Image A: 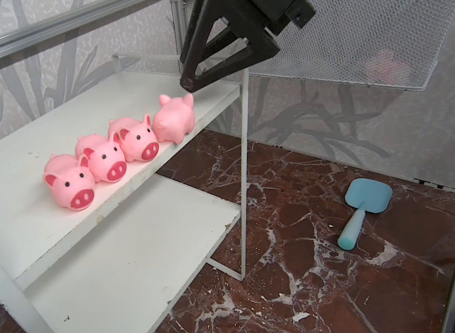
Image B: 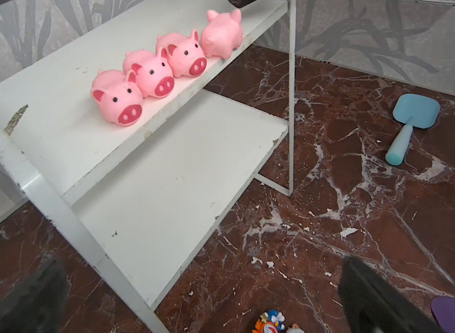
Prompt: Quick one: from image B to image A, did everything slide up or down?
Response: down

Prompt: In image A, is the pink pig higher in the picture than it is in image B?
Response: no

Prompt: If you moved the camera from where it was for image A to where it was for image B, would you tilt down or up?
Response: down

